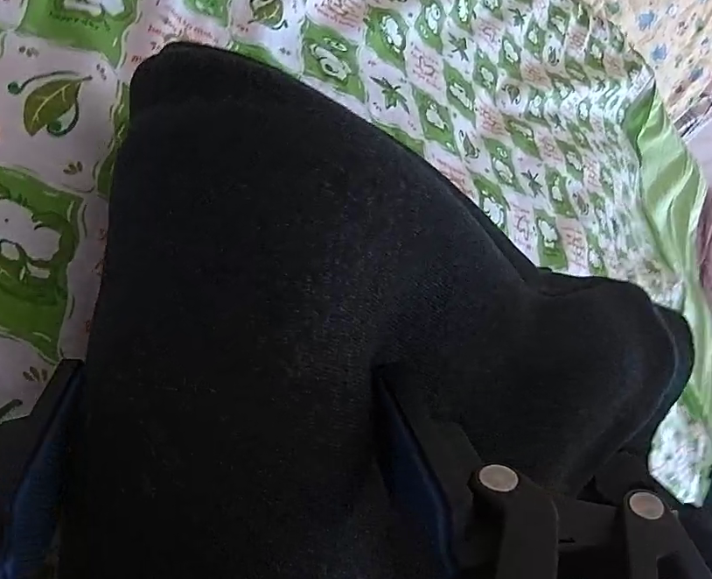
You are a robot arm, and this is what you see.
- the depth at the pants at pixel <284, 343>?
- The depth is 10.3 centimetres.
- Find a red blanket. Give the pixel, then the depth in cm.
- This photo doesn't show any red blanket.
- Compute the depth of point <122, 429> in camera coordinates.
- The camera is 9.0 centimetres from point <122, 429>.
